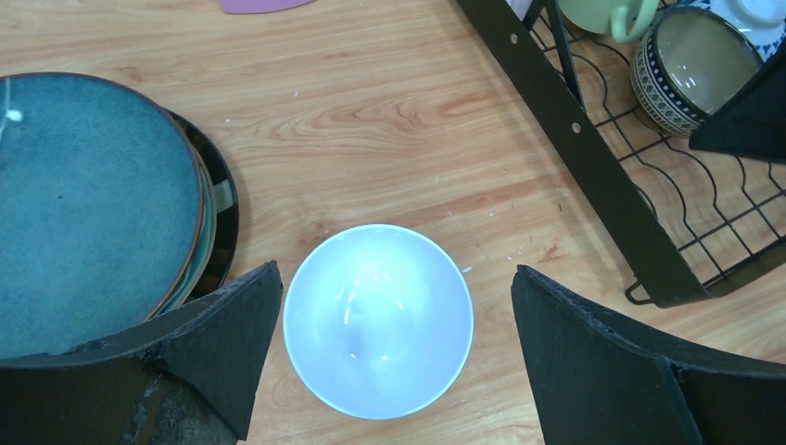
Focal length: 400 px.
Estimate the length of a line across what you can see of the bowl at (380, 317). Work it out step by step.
Actual size ~ 11.7 cm
Opposite edges: (378, 224), (378, 419)
Apparent size = 419 - 224 = 195 px
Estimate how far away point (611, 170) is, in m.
0.30
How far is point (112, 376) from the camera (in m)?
0.06
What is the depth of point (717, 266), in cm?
35.3
